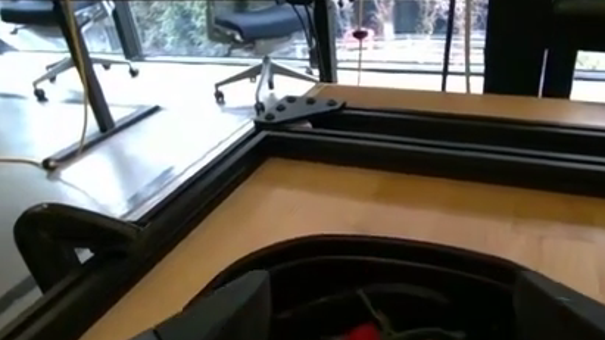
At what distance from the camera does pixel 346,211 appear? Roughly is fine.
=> 0.3 m
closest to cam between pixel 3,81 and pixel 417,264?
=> Pixel 417,264
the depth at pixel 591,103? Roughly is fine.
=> 0.4 m
